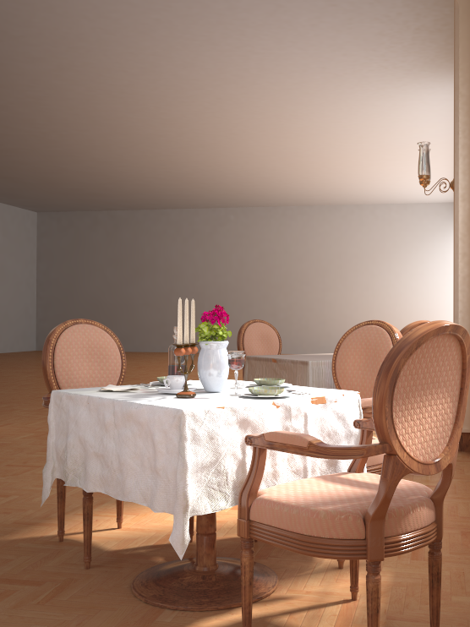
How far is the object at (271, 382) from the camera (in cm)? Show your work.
Edge pixels: (253, 380), (285, 381)
Physical size ≈ 11.8 cm
Apparent size = √((285 - 253)² + (381 - 380)²) = 32 px
Focal length ≈ 750 px
Depth = focal length · physical size / apparent size = 750 · 11.8 / 32 = 276.6 cm
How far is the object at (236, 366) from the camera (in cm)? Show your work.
Edge pixels: (236, 350), (236, 392)
Physical size ≈ 15.2 cm
Apparent size = 392 - 350 = 42 px
Depth = focal length · physical size / apparent size = 750 · 15.2 / 42 = 271.4 cm
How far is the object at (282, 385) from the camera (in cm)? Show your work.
Edge pixels: (245, 385), (293, 385)
Physical size ≈ 17.7 cm
Apparent size = 293 - 245 = 48 px
Depth = focal length · physical size / apparent size = 750 · 17.7 / 48 = 276.6 cm
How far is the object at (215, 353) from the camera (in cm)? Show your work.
Edge pixels: (215, 305), (214, 392)
Physical size ≈ 30.0 cm
Apparent size = √((215 - 214)² + (392 - 305)²) = 87 px
Depth = focal length · physical size / apparent size = 750 · 30.0 / 87 = 258.6 cm
